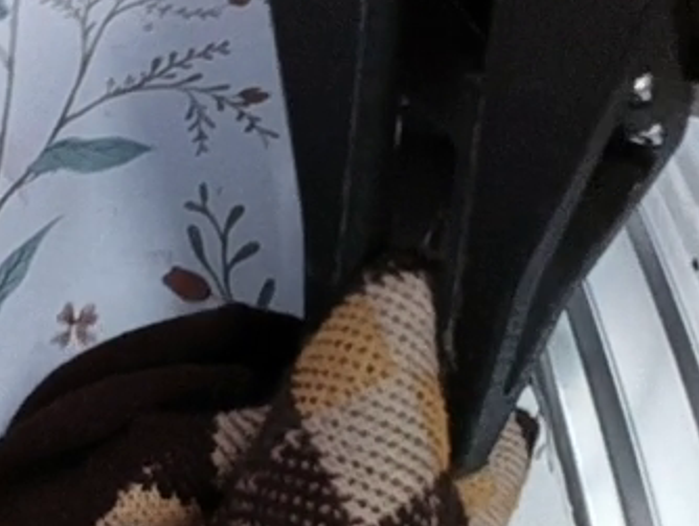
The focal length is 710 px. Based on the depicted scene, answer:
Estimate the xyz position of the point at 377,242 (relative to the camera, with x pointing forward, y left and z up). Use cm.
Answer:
(10.3, -0.4, 0.3)

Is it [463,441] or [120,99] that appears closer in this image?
[463,441]

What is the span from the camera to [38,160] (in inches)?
6.28

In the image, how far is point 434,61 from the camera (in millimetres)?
110

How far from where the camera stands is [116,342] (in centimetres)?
11.8

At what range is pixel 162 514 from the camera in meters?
0.100

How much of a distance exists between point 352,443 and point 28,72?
144 mm

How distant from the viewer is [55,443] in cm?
10.5

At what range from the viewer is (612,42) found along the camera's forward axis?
0.077 meters

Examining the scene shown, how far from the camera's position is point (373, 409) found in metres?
0.088

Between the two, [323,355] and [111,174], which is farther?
[111,174]

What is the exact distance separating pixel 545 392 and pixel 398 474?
0.082 metres

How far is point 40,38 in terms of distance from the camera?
0.597 ft

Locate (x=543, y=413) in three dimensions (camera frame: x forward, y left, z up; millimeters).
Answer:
(153, -43, -33)

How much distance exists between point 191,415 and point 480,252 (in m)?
0.053

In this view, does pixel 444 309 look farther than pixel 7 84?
No

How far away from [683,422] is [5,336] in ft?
0.516

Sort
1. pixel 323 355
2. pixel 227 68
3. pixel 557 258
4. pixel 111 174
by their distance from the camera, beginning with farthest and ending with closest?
pixel 227 68 → pixel 111 174 → pixel 557 258 → pixel 323 355

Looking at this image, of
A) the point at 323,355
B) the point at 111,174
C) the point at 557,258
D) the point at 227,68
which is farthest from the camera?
the point at 227,68

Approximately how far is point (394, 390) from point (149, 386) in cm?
4.4

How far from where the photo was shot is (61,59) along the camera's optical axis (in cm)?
17.9

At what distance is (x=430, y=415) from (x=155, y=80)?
12.9cm

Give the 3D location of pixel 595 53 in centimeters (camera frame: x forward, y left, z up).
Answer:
(7.9, -2.9, 2.5)
